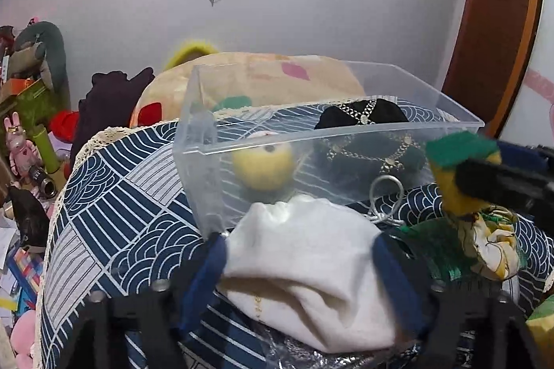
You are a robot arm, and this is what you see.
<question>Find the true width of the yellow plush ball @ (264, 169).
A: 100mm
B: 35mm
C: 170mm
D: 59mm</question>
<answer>B</answer>
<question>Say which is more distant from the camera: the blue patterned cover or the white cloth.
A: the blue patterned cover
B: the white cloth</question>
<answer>A</answer>
